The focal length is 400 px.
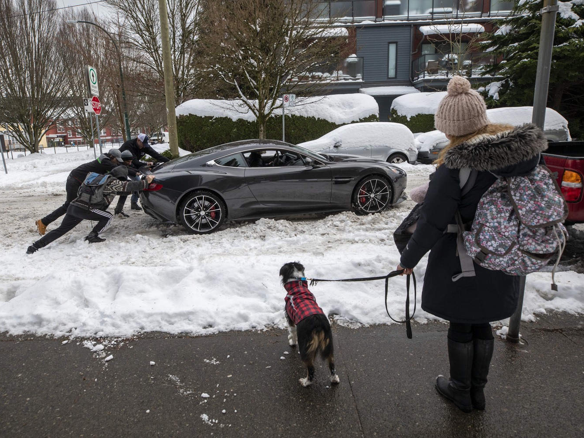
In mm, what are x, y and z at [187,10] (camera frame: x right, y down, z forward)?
(-5935, -11876, 22670)

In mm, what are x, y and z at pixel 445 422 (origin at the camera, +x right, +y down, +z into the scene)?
(899, 1191, 2349)

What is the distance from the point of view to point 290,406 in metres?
2.50

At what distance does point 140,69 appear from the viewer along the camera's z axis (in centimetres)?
2512

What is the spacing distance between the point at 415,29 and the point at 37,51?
23530 mm

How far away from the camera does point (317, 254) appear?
196 inches

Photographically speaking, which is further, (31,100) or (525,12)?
(31,100)

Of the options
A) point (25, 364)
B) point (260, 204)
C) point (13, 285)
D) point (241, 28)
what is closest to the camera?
point (25, 364)

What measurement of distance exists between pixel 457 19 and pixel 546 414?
96.9 ft

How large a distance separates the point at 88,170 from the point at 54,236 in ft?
4.53

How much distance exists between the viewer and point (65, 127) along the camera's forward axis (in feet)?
110

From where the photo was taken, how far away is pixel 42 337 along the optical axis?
3.33m

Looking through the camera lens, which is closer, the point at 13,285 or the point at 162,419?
the point at 162,419

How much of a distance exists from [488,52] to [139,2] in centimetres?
1898

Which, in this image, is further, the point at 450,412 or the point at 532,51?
the point at 532,51

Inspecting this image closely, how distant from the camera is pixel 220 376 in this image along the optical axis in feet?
9.17

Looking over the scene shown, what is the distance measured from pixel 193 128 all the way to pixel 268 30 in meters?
6.48

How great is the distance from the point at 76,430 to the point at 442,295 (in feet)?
7.36

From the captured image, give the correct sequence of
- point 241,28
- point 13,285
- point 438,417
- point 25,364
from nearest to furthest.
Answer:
point 438,417 < point 25,364 < point 13,285 < point 241,28

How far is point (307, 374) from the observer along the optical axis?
2780 mm

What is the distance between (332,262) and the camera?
4.47 m

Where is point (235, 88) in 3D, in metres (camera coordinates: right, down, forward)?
(-2.53, -5.89, 17.96)

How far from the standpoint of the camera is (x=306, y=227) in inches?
254
